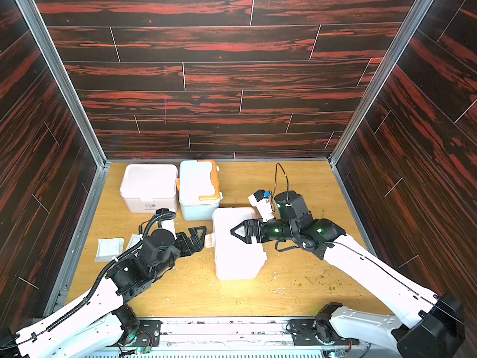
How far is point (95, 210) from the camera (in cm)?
104.9
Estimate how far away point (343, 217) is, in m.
1.025
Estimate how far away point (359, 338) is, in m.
0.573
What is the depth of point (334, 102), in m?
1.002
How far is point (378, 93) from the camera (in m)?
0.943
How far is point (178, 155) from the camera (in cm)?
123.8
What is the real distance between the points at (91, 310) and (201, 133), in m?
0.828
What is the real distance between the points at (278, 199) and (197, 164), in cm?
46.7
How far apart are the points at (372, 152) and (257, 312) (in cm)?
76.3
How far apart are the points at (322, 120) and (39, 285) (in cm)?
127.1
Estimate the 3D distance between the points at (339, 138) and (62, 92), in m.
1.216
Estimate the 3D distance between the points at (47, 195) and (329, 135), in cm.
119.6
